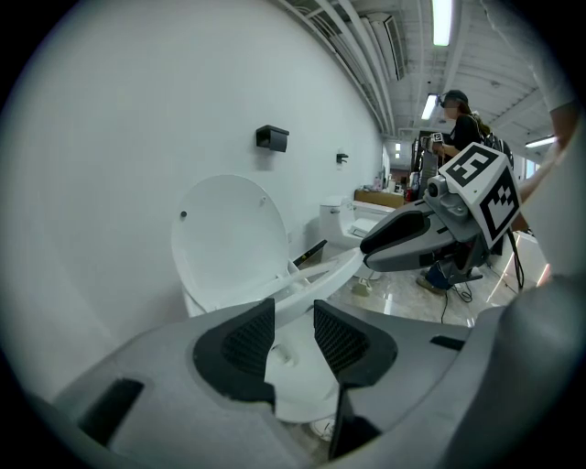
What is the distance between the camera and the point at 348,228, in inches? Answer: Maybe 44.6 in.
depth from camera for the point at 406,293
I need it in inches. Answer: 35.3 in, roughly.
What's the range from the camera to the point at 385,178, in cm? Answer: It's 440.7 cm away.
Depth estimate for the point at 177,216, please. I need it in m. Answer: Roughly 0.304 m.
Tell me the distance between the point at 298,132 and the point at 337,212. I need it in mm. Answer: Around 696 mm, point to point.
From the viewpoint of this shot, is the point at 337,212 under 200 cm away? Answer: yes
